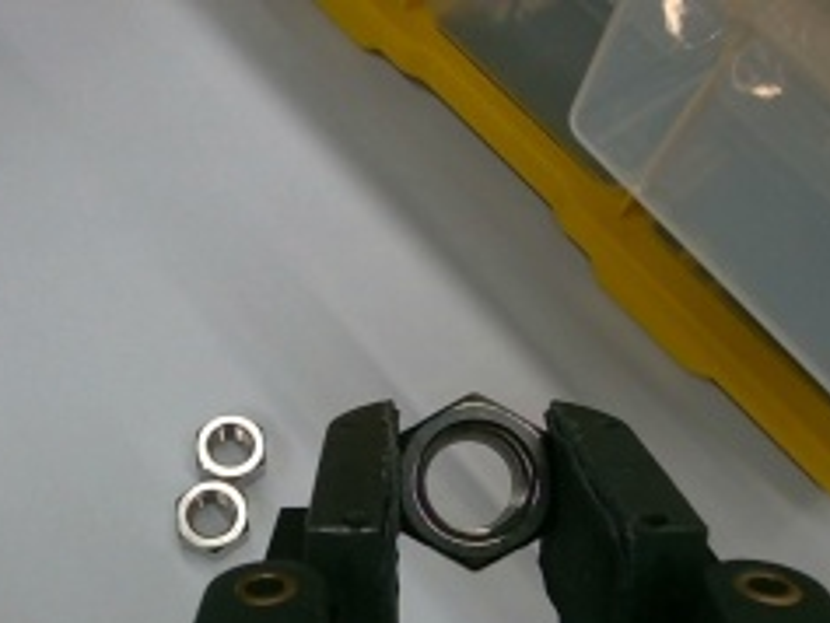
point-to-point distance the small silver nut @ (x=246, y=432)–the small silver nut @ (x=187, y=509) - 3.0 cm
